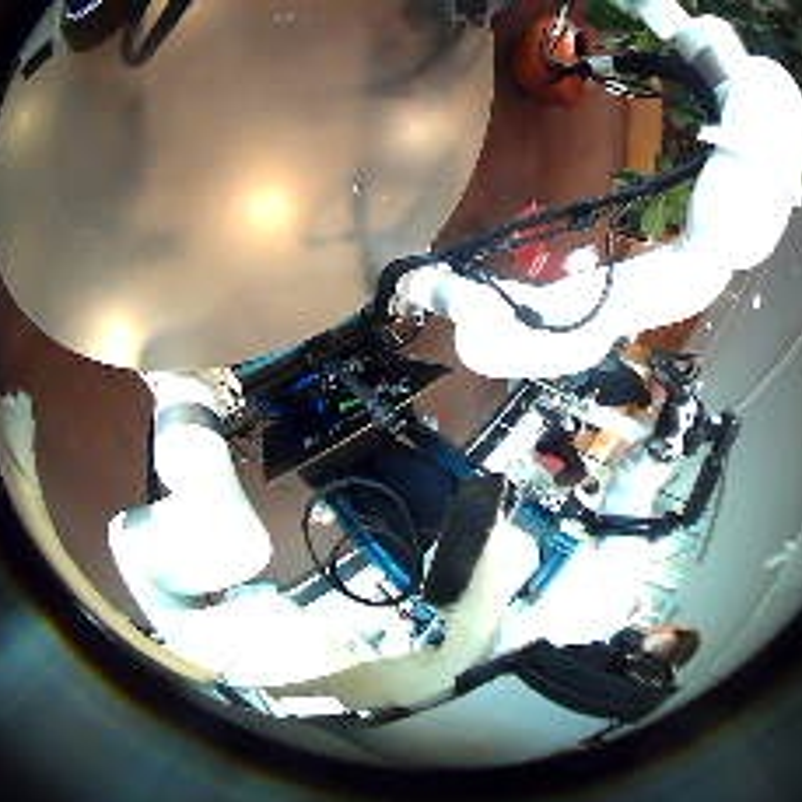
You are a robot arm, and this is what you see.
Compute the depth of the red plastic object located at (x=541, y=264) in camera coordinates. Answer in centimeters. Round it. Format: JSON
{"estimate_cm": 162}
